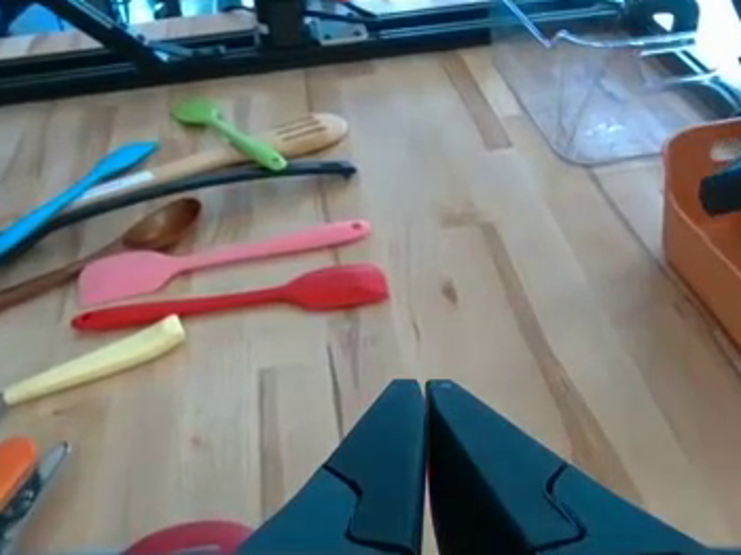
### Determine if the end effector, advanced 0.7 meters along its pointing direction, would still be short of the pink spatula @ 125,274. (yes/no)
No.

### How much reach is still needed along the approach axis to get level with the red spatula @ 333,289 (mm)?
336 millimeters.

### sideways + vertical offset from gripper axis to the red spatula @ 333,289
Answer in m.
0.035 meters to the left, 0.099 meters down.

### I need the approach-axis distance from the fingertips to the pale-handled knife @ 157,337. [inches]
11.6 inches.

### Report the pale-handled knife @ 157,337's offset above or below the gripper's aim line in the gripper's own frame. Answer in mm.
116 millimeters down.

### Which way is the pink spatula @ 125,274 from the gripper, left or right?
Left.

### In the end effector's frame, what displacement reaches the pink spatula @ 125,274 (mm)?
181 millimeters to the left, 97 millimeters down, 360 millimeters forward.

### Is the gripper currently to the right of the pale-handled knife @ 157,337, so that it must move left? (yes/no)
Yes.

